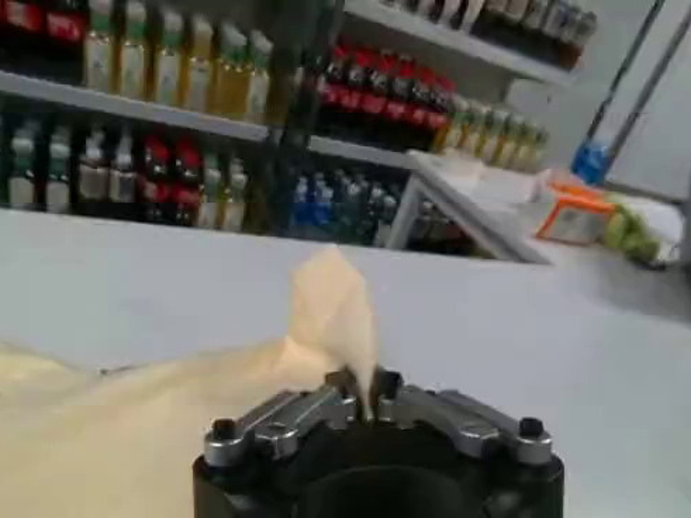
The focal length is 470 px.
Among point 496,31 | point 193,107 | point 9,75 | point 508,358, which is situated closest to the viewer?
point 508,358

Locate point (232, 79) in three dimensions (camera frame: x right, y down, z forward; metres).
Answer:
(-0.279, -0.443, 1.145)

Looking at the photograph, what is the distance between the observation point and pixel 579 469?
35.8 centimetres

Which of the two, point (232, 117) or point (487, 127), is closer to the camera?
point (232, 117)

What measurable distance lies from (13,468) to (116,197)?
1.051m

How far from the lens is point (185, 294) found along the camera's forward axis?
394mm

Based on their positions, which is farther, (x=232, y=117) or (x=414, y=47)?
(x=414, y=47)

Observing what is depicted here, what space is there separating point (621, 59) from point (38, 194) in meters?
1.720

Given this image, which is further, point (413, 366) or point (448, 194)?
point (448, 194)

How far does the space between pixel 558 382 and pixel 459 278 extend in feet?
0.601

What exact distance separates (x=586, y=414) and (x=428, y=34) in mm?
1127

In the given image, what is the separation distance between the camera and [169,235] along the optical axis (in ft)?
1.541

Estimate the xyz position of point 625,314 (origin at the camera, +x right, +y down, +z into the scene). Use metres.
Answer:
(0.405, 0.081, 0.677)

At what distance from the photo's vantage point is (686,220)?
0.944 meters

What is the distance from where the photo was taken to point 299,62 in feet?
3.546

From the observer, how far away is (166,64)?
1075 millimetres

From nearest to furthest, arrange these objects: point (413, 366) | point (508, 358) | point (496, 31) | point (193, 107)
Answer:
point (413, 366) < point (508, 358) < point (193, 107) < point (496, 31)

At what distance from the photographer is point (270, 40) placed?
4.002 feet

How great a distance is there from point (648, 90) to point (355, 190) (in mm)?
1942

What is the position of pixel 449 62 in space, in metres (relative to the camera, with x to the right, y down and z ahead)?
(0.362, -0.686, 1.636)

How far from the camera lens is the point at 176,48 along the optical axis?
3.537ft

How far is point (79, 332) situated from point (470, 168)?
988 millimetres

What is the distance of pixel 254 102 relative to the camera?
1180mm
